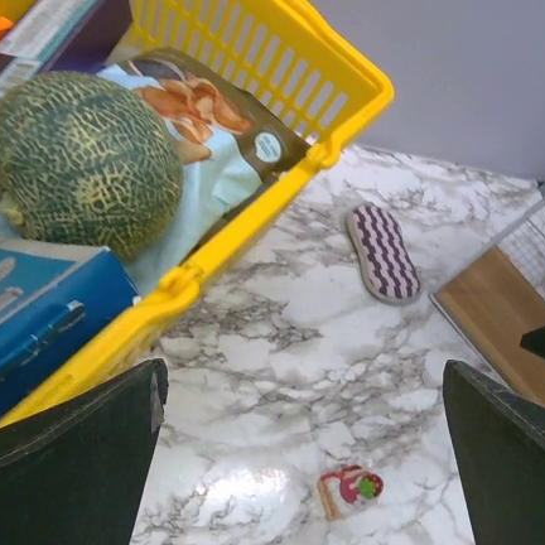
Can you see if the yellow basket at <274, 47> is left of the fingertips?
Yes.
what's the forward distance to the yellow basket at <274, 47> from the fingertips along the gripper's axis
0.402 meters.
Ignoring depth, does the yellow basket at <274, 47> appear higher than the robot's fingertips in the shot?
Yes.
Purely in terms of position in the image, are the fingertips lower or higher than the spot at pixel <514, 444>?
Higher.
